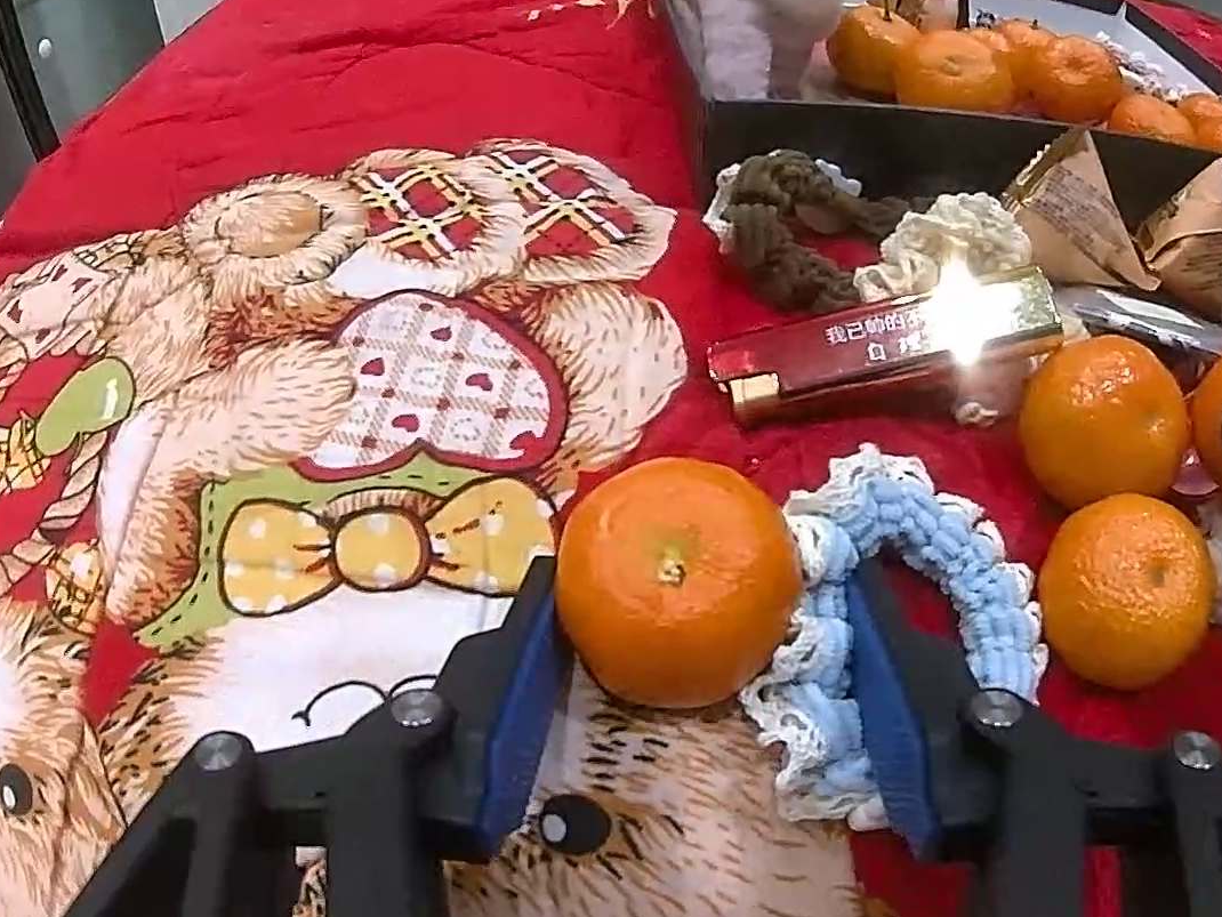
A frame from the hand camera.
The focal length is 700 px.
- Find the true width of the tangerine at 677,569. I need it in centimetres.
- 3.8 centimetres
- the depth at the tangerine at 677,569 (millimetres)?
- 100 millimetres
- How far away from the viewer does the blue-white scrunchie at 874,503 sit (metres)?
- 0.121 metres
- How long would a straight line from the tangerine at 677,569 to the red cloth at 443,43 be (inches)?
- 11.3 inches
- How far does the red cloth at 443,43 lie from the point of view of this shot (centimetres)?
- 28.1 centimetres
